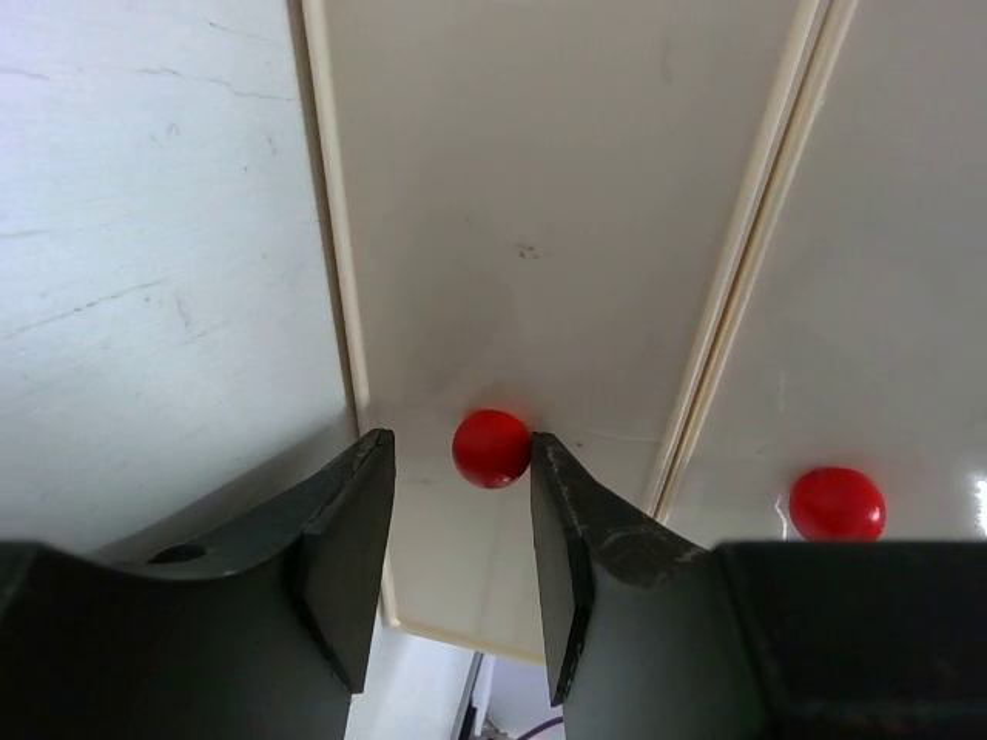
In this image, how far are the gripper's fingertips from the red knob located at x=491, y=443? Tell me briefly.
My estimate: 15 millimeters.
